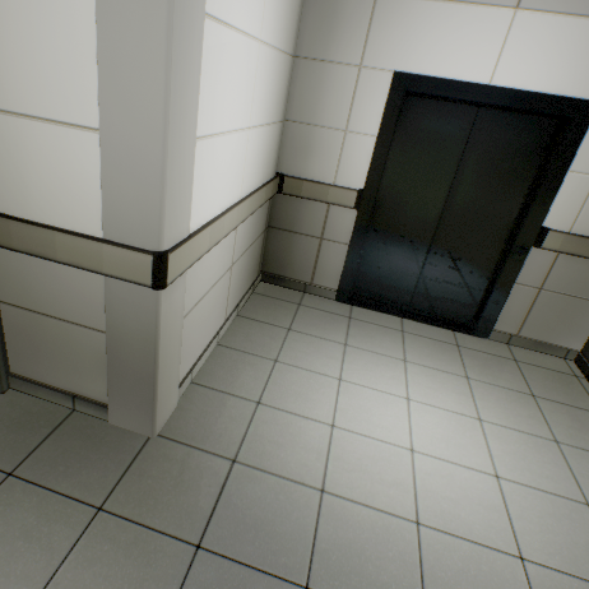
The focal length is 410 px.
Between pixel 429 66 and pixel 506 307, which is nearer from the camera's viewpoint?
pixel 429 66

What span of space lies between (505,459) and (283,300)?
7.23 feet

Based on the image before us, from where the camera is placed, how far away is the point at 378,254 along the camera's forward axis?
4.11 m

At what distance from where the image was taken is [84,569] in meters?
1.63

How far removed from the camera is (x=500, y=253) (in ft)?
12.8

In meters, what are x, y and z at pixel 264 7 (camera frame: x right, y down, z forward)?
(-0.18, -1.69, 2.37)

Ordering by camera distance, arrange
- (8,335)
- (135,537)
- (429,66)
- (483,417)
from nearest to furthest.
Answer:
(135,537)
(8,335)
(483,417)
(429,66)

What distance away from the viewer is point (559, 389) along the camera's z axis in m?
3.58

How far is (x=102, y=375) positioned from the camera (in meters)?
2.19

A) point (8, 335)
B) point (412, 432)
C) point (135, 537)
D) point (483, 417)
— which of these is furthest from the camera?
point (483, 417)

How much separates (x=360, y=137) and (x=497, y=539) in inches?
118

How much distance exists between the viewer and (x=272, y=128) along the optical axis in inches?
129

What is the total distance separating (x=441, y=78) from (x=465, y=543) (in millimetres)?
3165

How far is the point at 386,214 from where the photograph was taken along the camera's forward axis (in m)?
3.93

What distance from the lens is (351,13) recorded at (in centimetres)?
323

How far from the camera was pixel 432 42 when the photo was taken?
3221 millimetres

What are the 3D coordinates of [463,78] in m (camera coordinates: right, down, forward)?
(1.30, -1.69, 3.29)

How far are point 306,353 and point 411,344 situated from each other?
1041 millimetres

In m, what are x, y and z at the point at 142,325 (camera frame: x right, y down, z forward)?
(-0.76, 0.15, 1.96)

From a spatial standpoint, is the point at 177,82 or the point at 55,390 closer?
the point at 177,82

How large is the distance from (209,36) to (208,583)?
2354 millimetres

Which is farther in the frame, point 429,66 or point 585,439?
point 429,66

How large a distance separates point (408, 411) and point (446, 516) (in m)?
0.79
